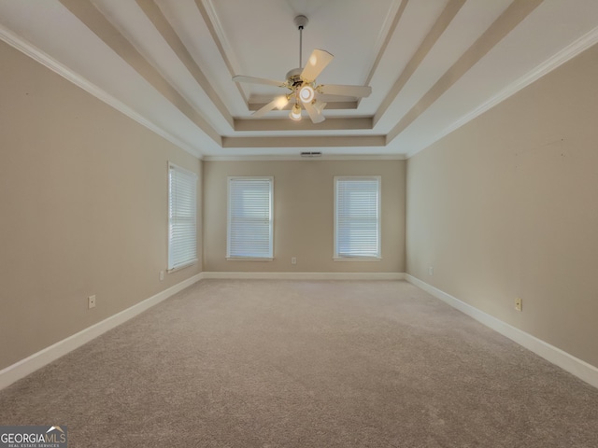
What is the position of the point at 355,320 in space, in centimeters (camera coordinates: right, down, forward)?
(65, 111, 317)

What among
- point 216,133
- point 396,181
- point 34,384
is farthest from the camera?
point 396,181

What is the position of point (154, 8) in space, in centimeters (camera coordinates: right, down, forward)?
(-107, -159, 204)

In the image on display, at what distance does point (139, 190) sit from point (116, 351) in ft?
6.15

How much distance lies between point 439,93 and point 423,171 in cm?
191

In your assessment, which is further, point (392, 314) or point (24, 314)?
point (392, 314)

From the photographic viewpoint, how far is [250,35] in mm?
2553

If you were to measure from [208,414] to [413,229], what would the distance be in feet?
14.5

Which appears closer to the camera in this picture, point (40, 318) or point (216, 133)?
point (40, 318)

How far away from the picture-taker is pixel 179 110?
10.6ft

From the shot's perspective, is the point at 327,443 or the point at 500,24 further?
the point at 500,24

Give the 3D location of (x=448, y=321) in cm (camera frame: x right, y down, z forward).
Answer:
(171, 112, 315)

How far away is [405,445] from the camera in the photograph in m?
1.37

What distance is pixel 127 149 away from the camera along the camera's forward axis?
126 inches

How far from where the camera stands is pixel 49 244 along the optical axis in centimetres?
222

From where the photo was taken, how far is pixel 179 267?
14.5ft

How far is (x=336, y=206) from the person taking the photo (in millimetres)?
5426

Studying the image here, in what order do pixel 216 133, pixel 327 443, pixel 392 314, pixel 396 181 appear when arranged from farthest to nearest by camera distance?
pixel 396 181
pixel 216 133
pixel 392 314
pixel 327 443

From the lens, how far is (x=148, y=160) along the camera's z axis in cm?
360

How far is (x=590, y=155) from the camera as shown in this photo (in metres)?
1.97

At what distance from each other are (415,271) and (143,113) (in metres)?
4.82

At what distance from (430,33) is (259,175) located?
146 inches

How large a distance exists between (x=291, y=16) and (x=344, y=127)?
7.26 feet
